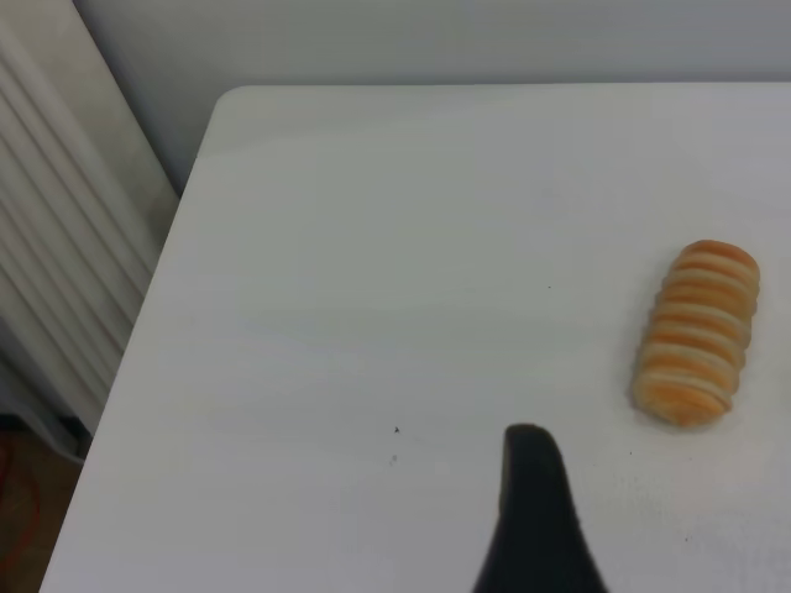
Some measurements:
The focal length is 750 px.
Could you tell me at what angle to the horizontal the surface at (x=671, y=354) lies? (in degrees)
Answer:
19 degrees
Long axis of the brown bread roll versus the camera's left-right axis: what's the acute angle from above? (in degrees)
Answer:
64 degrees
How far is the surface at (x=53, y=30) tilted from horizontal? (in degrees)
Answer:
87 degrees
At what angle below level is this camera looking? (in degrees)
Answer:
53 degrees
